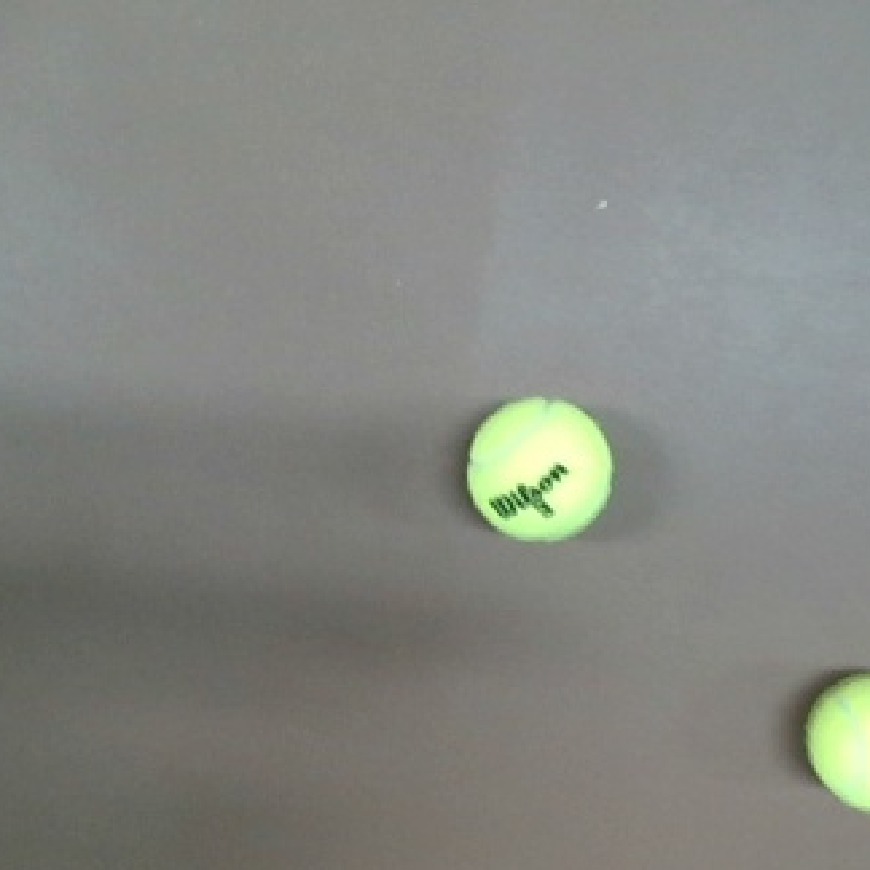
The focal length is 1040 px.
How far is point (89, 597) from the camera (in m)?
0.551
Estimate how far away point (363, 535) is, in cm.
54.5
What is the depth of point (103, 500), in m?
0.541
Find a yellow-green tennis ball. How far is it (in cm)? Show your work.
Pixel: (538, 452)
Edges: (539, 398), (539, 541)
Span in the image = 541 - 398 = 143 px
Real span ~ 6.8 cm
Distance = focal length * real span / span in the image = 1040 * 6.8 / 143 = 49.5 cm
